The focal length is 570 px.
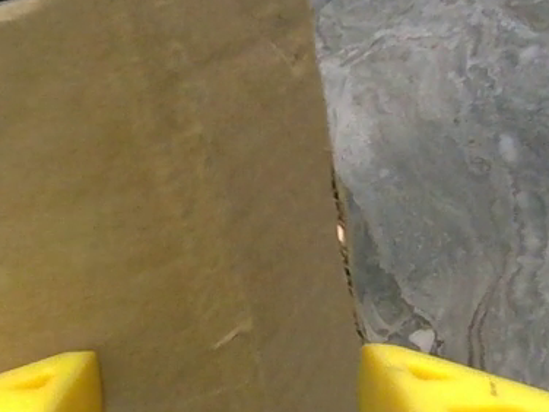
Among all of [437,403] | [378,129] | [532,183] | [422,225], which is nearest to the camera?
[437,403]

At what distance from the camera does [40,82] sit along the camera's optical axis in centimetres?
7.7

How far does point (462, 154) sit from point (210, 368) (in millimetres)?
460

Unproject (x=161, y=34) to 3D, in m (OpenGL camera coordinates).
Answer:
(-0.016, 0.025, -0.080)

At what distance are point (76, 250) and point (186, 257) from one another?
0.017 metres

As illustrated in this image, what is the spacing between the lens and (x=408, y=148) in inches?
22.02

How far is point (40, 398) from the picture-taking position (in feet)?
0.242

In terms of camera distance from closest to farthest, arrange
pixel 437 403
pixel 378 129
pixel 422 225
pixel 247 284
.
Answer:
1. pixel 437 403
2. pixel 247 284
3. pixel 422 225
4. pixel 378 129

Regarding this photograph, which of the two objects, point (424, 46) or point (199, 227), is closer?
point (199, 227)

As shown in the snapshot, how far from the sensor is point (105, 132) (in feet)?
0.265

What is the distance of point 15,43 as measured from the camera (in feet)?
0.244

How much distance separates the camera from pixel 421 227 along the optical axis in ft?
1.629

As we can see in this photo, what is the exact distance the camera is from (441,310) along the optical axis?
440 mm

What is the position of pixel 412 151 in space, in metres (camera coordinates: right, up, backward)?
(0.130, 0.053, -0.554)

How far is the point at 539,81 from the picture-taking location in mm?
512

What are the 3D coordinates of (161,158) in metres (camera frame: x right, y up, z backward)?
(-0.017, 0.007, -0.084)

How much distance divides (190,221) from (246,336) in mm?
24

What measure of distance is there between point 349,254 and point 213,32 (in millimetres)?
450

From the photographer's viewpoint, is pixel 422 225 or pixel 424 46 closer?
pixel 422 225

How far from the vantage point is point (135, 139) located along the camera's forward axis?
0.270 feet

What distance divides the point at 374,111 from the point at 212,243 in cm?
55.4

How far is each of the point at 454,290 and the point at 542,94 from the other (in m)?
0.194

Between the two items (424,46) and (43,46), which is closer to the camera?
(43,46)
